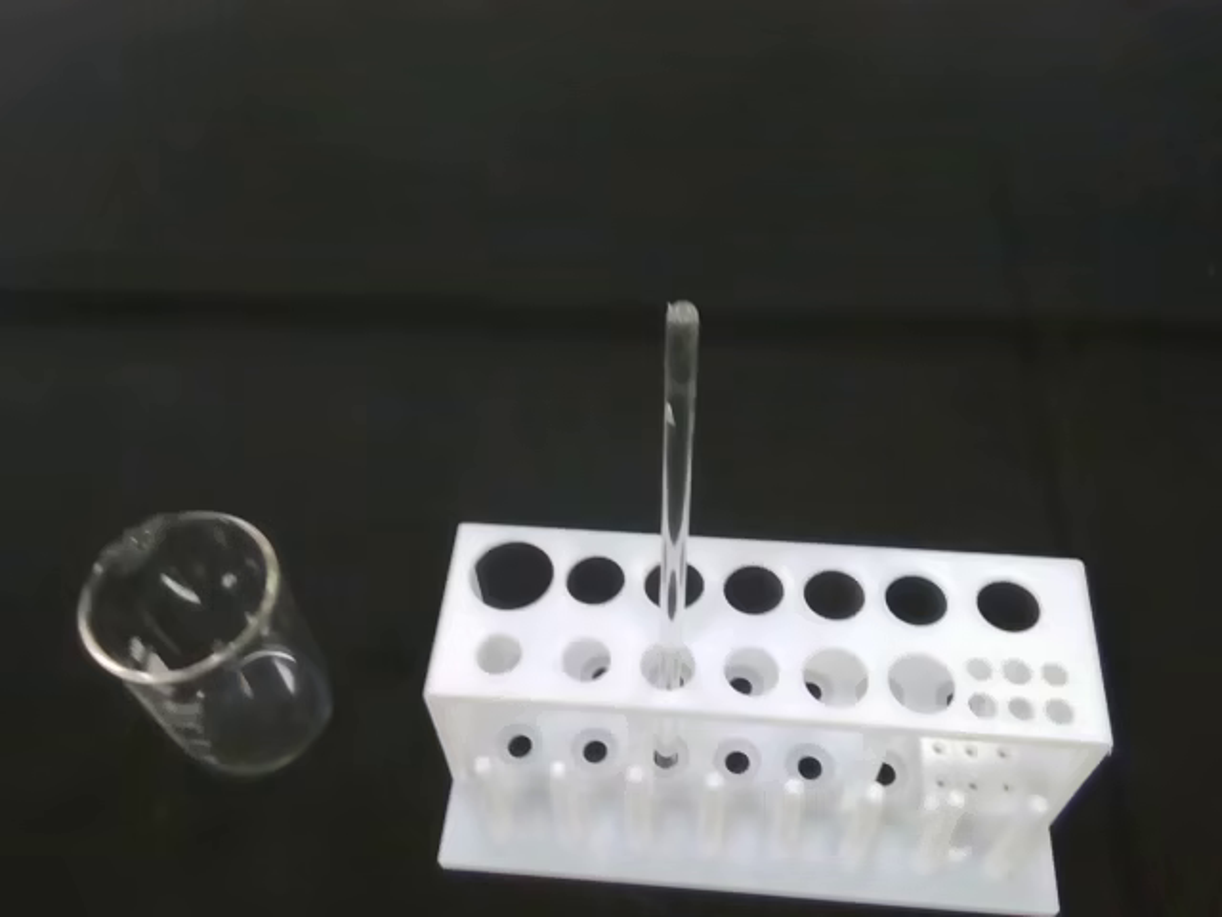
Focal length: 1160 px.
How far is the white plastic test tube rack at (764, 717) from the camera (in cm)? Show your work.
True span ≈ 22.5 cm
Edges: (425, 698), (1111, 741)
Apparent span = √((1111 − 425)² + (741 − 698)²) = 687 px
Distance from the camera = focal length × true span ÷ apparent span = 1160 × 22.5 ÷ 687 = 38.0 cm
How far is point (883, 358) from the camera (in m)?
0.594
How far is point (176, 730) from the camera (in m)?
0.436
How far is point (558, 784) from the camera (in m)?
0.405
